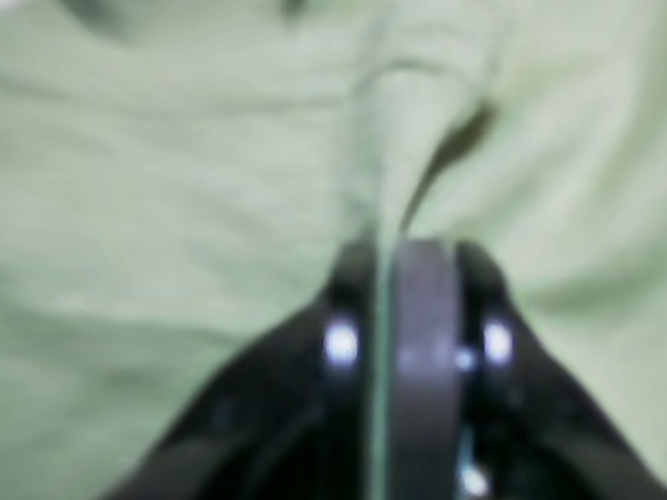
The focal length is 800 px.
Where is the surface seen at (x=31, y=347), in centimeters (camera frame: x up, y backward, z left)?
(-2.2, -18.4, 6.7)

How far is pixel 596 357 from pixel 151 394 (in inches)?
3.70

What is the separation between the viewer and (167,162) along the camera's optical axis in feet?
0.641

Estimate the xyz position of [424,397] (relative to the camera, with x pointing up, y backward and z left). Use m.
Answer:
(-0.018, -0.094, -0.011)

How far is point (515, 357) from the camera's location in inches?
3.62

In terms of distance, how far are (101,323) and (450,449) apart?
11.0cm

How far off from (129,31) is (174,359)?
86mm

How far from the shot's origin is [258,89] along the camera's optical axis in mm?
194

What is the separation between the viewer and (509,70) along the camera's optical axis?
181 mm

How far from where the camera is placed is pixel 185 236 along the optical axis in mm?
186

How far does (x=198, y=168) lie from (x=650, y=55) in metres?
0.104

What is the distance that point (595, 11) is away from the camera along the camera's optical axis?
0.591 feet

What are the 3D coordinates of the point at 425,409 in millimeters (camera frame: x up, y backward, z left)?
(-19, -94, -11)

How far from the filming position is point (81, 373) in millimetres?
180

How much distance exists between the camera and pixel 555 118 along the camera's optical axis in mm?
173

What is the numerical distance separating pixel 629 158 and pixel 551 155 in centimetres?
1.6

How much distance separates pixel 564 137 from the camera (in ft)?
0.561
